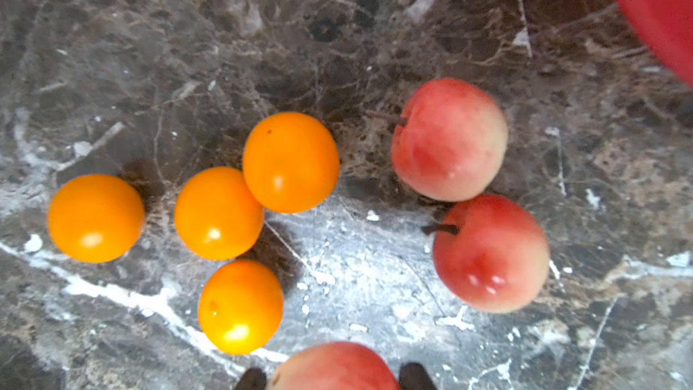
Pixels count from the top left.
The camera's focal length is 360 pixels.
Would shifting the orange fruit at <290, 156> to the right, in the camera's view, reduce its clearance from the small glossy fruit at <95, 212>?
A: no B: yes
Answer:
A
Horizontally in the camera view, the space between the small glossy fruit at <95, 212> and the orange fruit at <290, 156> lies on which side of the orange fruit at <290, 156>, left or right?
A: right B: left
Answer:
B
